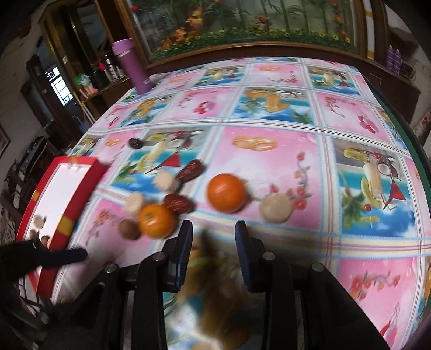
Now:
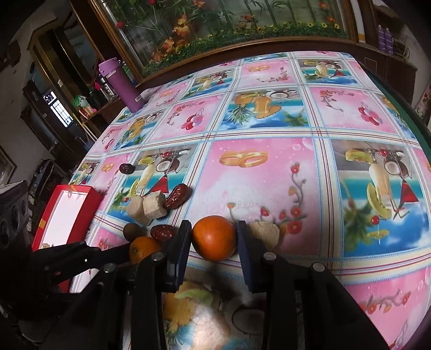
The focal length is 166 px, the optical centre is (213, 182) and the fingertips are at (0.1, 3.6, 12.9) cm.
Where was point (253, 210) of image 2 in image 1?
[263, 186]
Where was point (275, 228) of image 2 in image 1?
[286, 201]
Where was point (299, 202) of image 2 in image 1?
[304, 184]
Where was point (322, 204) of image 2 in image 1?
[323, 188]
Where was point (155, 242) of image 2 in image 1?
[168, 211]
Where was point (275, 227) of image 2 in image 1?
[286, 200]
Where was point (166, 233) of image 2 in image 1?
[179, 202]
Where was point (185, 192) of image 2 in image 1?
[199, 167]
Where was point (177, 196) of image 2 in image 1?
[191, 169]
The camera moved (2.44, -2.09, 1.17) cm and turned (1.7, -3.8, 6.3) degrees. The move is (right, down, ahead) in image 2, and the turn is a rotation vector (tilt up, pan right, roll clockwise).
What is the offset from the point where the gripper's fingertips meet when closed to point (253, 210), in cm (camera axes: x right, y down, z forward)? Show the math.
Match in image 1: (263, 186)
Lens distortion: small
With the camera's turn undone = (263, 186) rotated by (-1.7, 3.8, -6.3) degrees = (276, 185)
Shift in y = 185 - 210 = -25 px
Pixels from centre = 185 - 182 = 3 px
Depth = (focal length * move down - pixels from centre * move ahead) / shift = (166 * (-2.09) - 3 * 1.17) / (-25) = (-346.94 - 3.51) / (-25) = -350.45 / (-25) = 14.0 cm
Right of the camera = (x - centre x) * depth / focal length = (253 - 213) * 14.0 / 166 = 3.4 cm
Down from the camera = (y - centre y) * depth / focal length = (210 - 182) * 14.0 / 166 = 2.4 cm
From the fingertips = (right, down, depth) - fingertips = (3.4, 2.4, 14.0) - (0.1, 3.6, 12.9) = (3.3, -1.2, 1.1) cm
Between the fingers? maybe
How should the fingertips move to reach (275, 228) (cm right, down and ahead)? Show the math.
Match in image 1: (286, 201)
Lens distortion: too large to triangulate
Estimated depth: about 10.9 cm
Right of the camera: about 4.4 cm
Down from the camera: about 3.3 cm
From the fingertips = (right, down, depth) - fingertips = (4.4, 3.3, 10.9) - (0.1, 3.6, 12.9) = (4.3, -0.3, -2.0) cm
Between the fingers? maybe
